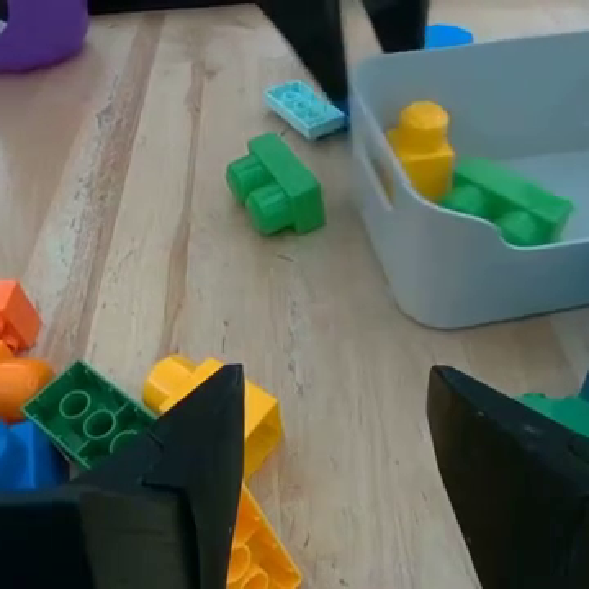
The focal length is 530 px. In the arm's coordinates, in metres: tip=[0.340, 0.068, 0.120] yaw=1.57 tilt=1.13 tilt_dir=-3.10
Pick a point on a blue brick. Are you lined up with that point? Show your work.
Blue brick: at (296, 103)
Where the gripper would land if it went straight down: (349, 575)
Gap right in the picture ≈ -0.016 m
Gap up in the picture ≈ 0.312 m
Picture right, in the arm's axes = (cos(yaw), sin(yaw)) = (cos(1.57), sin(1.57)) = (0.001, 1.000)
Picture up, in the arm's axes = (-sin(yaw), cos(yaw)) = (-1.000, 0.001)
Move = gap right × picture right + gap up × picture up = -0.016 × (0.001, 1.000) + 0.312 × (-1.000, 0.001) = (-0.312, -0.016) m
New position = tip + move = (0.340, 0.068) + (-0.312, -0.016) = (0.028, 0.052) m
Distance to move = √((-0.312)² + (-0.016)²) = 0.312 m
Lined up (within 0.02 m)? 0.312 ≥ 0.02, so no
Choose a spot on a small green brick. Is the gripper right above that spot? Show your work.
Small green brick: at (529, 213)
Where the gripper would land if it went straight down: (349, 575)
Gap right in the picture ≈ 0.104 m
Gap up in the picture ≈ 0.158 m
Picture right, in the arm's axes = (cos(yaw), sin(yaw)) = (cos(1.57), sin(1.57)) = (0.001, 1.000)
Picture up, in the arm's axes = (-sin(yaw), cos(yaw)) = (-1.000, 0.001)
Move = gap right × picture right + gap up × picture up = 0.104 × (0.001, 1.000) + 0.158 × (-1.000, 0.001) = (-0.158, 0.104) m
New position = tip + move = (0.340, 0.068) + (-0.158, 0.104) = (0.182, 0.172) m
Distance to move = √((-0.158)² + 0.104²) = 0.189 m
Lined up (within 0.02 m)? 0.189 ≥ 0.02, so no
